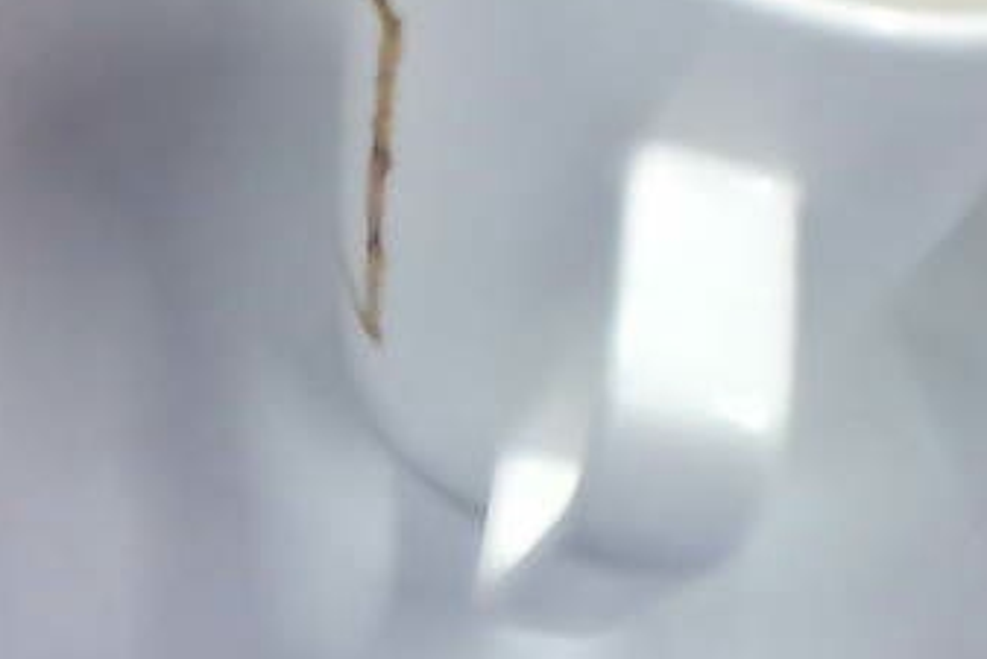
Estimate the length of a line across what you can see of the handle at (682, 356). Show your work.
Physical size ~ 3.6 cm
Edge pixels: (594, 554), (766, 172)
Apparent size = sqrt((766 - 594)**2 + (554 - 172)**2) = 419 px
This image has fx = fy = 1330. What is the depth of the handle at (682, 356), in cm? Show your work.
Depth = focal length * physical size / apparent size = 1330 * 3.6 / 419 = 11.4 cm
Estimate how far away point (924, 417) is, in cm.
22.5
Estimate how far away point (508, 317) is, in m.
0.143
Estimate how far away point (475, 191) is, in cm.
13.1
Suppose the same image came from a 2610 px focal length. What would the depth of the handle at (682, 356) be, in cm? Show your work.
Depth = focal length * physical size / apparent size = 2610 * 3.6 / 419 = 22.4 cm
